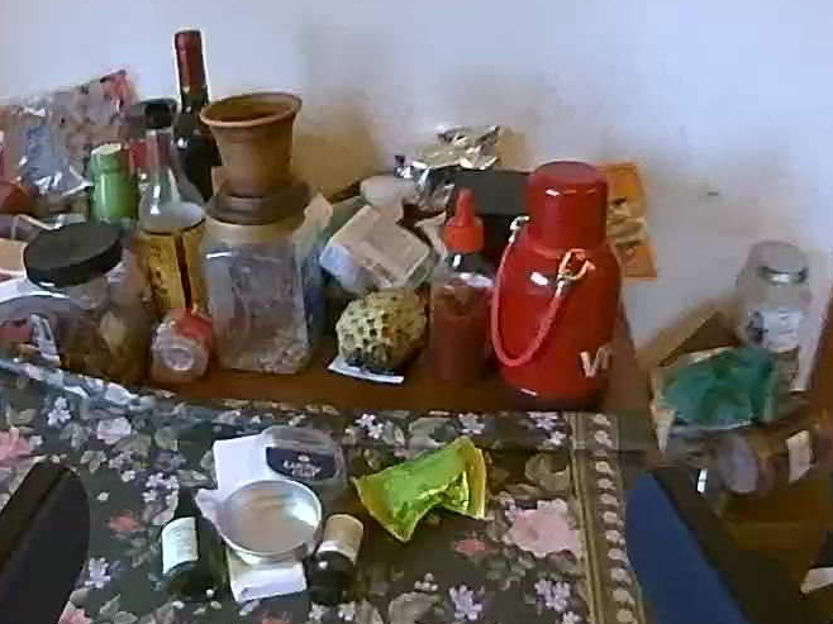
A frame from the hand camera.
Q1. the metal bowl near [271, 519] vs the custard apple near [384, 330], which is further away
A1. Looks like the custard apple.

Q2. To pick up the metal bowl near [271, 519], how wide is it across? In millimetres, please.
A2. Around 71 mm across.

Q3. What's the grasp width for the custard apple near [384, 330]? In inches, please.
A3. That'd be about 3.1 in.

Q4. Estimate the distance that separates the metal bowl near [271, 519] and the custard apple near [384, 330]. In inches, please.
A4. Looks like 8.5 in.

